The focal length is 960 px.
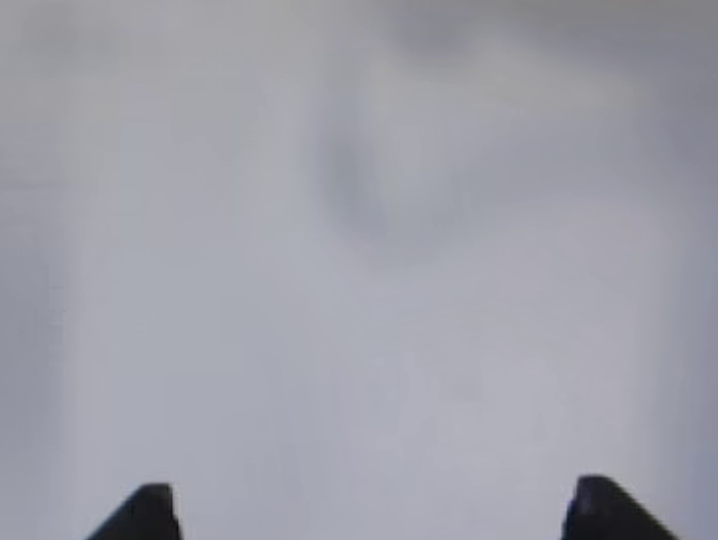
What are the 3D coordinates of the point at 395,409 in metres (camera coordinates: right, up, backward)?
(0.011, -0.044, -0.301)

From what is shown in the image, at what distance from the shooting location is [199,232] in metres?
0.30

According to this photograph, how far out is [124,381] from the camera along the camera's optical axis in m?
0.32

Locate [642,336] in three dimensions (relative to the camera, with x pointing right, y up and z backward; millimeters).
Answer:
(83, -20, -282)

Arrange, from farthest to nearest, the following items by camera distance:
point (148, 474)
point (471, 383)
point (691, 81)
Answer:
point (148, 474)
point (471, 383)
point (691, 81)

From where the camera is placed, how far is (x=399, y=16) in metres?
0.28

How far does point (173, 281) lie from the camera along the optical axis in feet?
1.01

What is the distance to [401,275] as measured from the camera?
293mm

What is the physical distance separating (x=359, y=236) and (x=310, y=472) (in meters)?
0.08

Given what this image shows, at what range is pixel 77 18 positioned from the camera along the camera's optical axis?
0.30 meters

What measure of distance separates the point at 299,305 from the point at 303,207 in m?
0.03

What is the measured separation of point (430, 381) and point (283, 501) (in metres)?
0.07

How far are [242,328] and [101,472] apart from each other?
2.88 inches

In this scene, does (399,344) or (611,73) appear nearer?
(611,73)

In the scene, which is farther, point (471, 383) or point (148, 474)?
point (148, 474)

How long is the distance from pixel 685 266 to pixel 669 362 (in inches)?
1.13

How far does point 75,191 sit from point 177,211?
0.113 feet

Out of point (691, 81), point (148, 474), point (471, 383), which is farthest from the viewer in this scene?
point (148, 474)

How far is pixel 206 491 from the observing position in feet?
1.05

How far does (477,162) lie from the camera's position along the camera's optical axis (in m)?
0.28

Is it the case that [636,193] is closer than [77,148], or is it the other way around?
[636,193]

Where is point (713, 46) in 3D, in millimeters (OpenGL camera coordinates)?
(97, 61, -265)

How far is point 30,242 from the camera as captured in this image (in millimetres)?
317
